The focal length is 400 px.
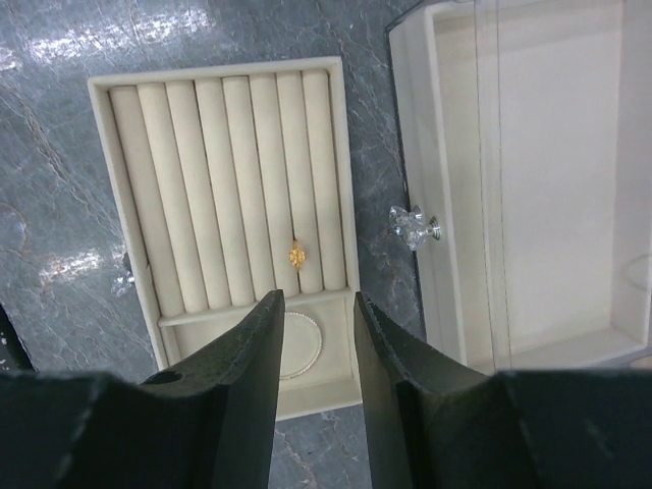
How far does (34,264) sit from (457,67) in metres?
0.28

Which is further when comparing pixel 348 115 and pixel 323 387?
pixel 323 387

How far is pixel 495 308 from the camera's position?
26.4 cm

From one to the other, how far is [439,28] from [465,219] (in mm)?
108

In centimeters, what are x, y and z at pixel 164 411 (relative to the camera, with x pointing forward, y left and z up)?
(4.4, 1.8, -1.9)

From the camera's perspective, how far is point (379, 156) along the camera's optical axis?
10.47 inches

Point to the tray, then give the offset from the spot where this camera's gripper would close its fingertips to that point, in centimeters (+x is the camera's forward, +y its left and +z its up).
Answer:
[130,153], offset (7.5, 10.7, 7.3)

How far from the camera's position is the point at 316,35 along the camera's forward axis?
0.24 m

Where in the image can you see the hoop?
[319,348]

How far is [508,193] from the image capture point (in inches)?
9.58

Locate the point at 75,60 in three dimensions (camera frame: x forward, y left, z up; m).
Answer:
(0.220, 0.139, 0.103)

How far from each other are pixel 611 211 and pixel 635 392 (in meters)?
0.28

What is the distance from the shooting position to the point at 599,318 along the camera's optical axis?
27.9cm

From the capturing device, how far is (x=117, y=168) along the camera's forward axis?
0.710ft

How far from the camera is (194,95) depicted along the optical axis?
22.3 centimetres

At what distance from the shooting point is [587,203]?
25.4 centimetres

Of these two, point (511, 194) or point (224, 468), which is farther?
point (511, 194)

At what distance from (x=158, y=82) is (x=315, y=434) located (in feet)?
0.90

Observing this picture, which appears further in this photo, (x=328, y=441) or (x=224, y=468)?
(x=328, y=441)
